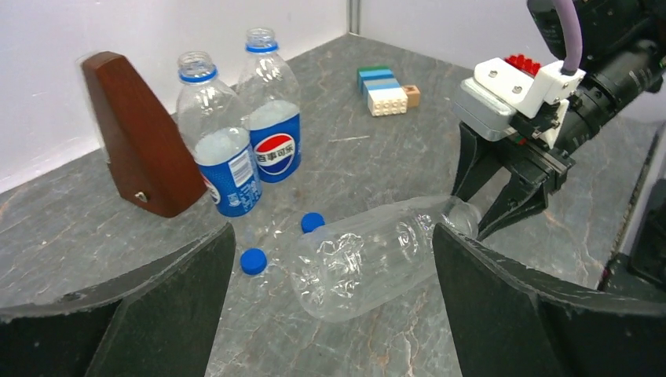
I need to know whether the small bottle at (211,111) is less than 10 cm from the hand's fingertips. No.
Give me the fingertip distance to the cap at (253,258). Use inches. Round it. Approximately 11 in.
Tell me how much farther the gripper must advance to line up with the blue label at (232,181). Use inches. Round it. 6 in.
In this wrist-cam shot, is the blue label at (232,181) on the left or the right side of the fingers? I'm going with left.
